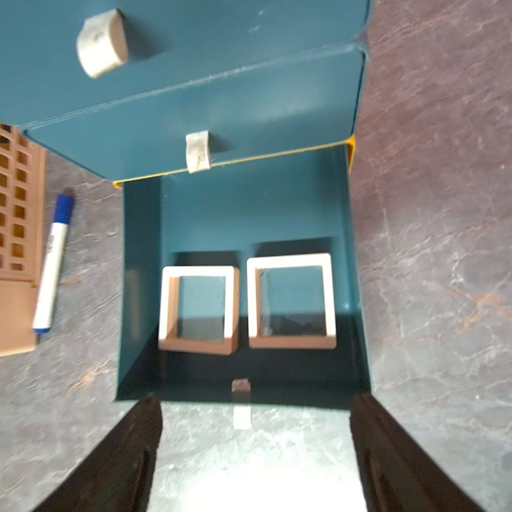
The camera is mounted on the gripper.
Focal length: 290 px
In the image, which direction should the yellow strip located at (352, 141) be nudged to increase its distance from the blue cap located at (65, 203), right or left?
Right
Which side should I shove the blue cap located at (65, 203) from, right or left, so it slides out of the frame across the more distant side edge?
Left
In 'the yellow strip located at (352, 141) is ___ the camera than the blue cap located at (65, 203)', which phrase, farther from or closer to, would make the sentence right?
Closer to
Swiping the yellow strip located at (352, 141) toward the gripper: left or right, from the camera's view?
Left
